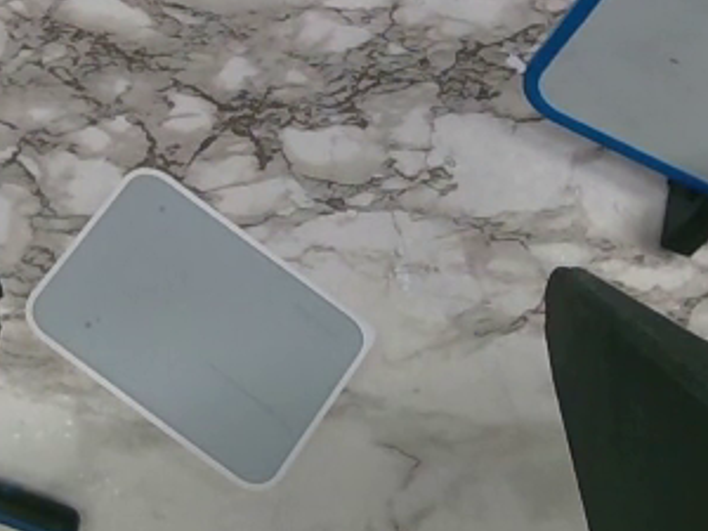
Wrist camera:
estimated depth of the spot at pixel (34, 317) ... 30.6cm
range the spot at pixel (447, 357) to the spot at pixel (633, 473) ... 23.5cm
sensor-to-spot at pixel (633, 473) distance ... 11.4cm
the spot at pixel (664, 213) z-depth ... 36.4cm
